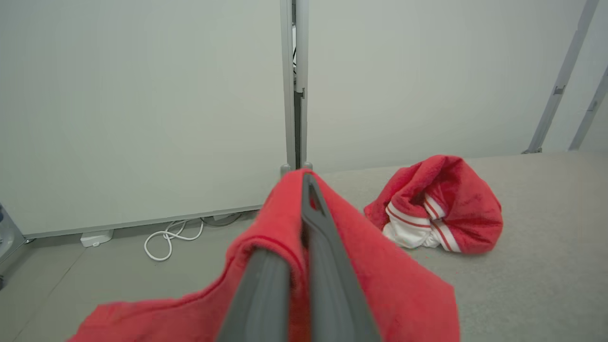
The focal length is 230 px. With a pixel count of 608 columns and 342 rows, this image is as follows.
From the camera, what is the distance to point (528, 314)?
222 millimetres

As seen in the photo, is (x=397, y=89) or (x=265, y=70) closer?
(x=265, y=70)

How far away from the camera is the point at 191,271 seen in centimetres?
71.3

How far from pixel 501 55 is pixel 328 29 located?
1.999 feet

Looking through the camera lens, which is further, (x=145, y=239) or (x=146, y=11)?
(x=145, y=239)

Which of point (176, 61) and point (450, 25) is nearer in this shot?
point (176, 61)

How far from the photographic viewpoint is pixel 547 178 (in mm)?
454

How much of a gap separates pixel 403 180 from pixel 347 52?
0.507m

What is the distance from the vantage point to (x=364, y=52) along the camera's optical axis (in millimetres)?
685

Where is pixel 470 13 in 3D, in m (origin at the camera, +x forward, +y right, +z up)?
(0.672, 0.512, 0.476)

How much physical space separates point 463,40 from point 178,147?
3.136 ft

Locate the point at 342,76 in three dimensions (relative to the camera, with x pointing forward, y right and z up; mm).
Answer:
(707, 123, 286)

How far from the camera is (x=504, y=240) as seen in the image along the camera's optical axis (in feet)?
1.013

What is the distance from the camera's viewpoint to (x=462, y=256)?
0.289m

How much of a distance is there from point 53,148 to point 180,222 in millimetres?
450

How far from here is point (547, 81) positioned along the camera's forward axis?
0.825 m

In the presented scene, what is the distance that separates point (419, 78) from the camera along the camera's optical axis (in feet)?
2.445

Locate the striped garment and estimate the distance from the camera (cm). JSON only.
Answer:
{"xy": [436, 204], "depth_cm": 28.6}
